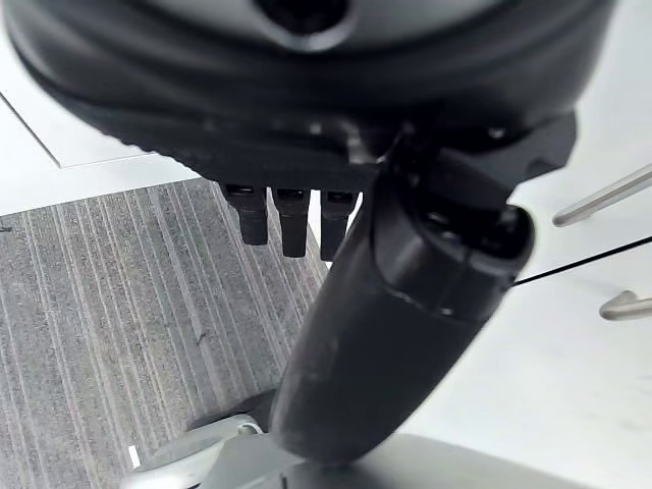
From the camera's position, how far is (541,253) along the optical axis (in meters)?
0.207

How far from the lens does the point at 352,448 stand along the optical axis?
3.04 inches

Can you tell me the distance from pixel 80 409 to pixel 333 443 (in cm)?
63.5

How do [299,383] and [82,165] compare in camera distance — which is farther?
[82,165]

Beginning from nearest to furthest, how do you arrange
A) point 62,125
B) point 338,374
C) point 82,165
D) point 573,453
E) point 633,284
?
1. point 338,374
2. point 633,284
3. point 573,453
4. point 62,125
5. point 82,165

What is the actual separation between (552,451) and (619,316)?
0.184 meters

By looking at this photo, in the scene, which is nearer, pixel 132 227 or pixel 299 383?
pixel 299 383

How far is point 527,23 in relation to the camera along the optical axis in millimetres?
39

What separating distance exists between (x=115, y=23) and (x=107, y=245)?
676mm

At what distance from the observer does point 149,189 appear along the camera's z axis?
24.68 inches

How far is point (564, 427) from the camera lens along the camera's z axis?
0.254 m

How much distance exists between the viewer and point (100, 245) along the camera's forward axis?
579 mm

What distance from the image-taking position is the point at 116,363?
20.98 inches

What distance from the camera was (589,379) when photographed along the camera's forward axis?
0.717ft

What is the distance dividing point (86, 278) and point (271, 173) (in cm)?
65.6

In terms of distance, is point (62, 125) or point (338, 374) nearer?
point (338, 374)

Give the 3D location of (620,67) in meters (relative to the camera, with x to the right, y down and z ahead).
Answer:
(0.126, -0.084, 0.137)

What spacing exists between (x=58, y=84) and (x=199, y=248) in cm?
61.2

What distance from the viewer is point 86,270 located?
1.842 feet

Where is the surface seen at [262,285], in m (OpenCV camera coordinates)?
(-0.157, 0.060, 0.619)

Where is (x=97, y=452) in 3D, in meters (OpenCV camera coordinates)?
(-0.389, 0.315, 0.490)

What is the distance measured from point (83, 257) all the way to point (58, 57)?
676 mm

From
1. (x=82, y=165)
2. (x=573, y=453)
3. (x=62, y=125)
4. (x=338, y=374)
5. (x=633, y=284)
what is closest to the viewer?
(x=338, y=374)
